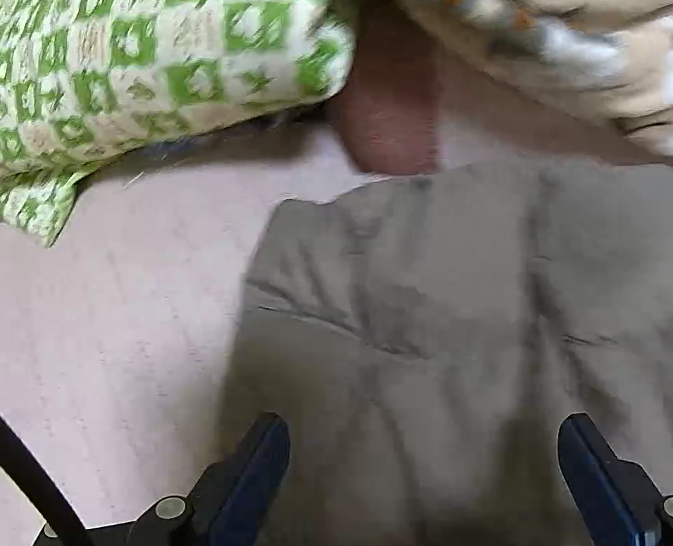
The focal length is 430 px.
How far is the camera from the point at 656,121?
0.900ft

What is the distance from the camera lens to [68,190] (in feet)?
1.27

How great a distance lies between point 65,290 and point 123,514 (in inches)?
8.33

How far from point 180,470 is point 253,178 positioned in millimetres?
252

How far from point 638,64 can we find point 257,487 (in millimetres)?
345

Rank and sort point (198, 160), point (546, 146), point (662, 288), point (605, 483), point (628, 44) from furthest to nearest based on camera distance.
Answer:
point (198, 160) → point (546, 146) → point (628, 44) → point (662, 288) → point (605, 483)

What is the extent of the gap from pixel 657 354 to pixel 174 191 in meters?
0.39

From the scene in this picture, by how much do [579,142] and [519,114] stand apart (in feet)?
0.21

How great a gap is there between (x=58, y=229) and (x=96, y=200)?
0.05 m

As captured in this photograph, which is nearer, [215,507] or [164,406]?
[215,507]

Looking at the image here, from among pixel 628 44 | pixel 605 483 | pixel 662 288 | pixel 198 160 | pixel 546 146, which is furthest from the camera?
pixel 198 160

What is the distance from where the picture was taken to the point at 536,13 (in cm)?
23.4

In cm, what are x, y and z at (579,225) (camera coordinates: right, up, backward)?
(9.8, 2.1, -15.8)

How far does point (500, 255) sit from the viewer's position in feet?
0.55

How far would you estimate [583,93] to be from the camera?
26.0 centimetres

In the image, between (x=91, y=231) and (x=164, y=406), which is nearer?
(x=164, y=406)

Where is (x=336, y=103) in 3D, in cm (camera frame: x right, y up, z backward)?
(-0.5, 16.4, -39.8)

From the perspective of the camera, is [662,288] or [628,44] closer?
[662,288]

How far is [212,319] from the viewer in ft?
0.97

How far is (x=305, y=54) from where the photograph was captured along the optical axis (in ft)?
0.82

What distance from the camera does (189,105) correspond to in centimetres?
29.4

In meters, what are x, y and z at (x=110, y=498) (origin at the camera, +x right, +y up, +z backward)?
(-0.151, -0.135, -0.221)

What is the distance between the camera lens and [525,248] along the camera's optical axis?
165 millimetres
